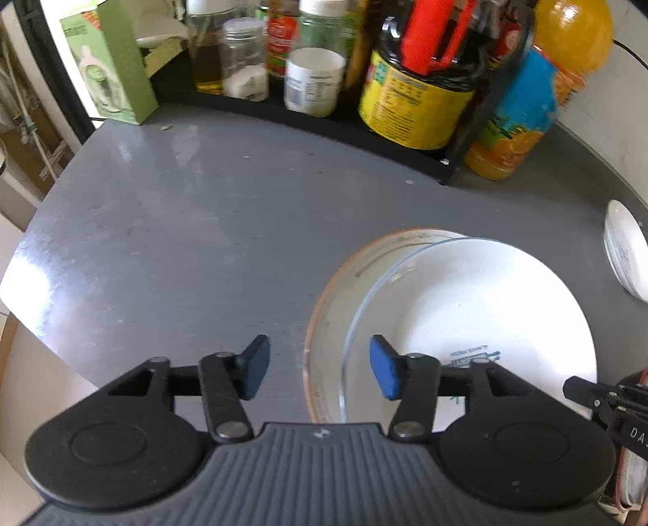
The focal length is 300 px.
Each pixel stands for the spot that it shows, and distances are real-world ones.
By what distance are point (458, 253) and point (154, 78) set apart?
0.41 meters

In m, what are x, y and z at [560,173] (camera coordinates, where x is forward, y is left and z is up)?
(0.337, -0.362, 0.145)

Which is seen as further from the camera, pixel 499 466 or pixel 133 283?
pixel 133 283

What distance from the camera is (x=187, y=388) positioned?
85mm

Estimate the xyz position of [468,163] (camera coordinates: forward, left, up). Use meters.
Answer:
(0.299, -0.165, 0.120)

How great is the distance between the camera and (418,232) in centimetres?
22.9

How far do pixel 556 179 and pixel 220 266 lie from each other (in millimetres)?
454

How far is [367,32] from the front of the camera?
0.22 m

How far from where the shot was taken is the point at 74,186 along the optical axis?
248 mm

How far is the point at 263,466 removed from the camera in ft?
0.15

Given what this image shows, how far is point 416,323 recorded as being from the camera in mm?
202

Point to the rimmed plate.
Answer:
(324,324)

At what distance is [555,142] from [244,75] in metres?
0.46

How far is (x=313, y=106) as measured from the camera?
0.27 meters

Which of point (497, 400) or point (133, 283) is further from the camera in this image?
point (133, 283)

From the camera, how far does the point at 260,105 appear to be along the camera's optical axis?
277 millimetres

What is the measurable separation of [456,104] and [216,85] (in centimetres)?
25.8

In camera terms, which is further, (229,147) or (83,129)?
(83,129)
